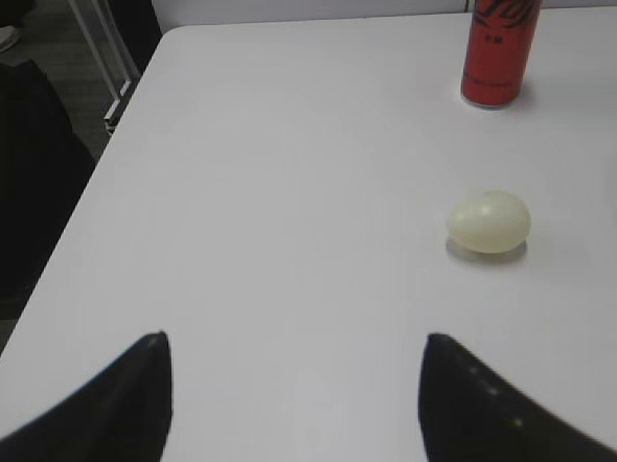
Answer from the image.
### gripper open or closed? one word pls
Open

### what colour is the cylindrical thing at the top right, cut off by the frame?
It's red with some dark markings.

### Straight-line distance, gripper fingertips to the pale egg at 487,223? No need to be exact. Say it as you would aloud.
twenty-seven centimetres

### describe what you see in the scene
A white tabletop fills most of the view, with a pale, egg-shaped object on the right and a red cylinder behind it, partly cut off by the top edge. Two dark, blurry gripper fingers show at the bottom. Past the left edge of the table there's a dark area with something black.

